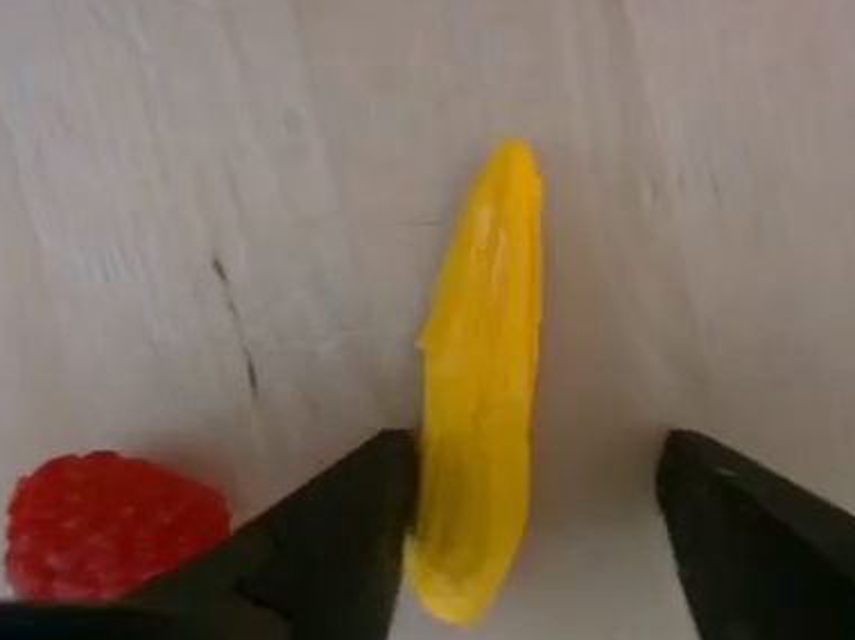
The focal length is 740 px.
With respect to the gripper, is the red strawberry located on the left or on the right? left
Quick one: depth of the red strawberry? Roughly is fine. 0.09 m
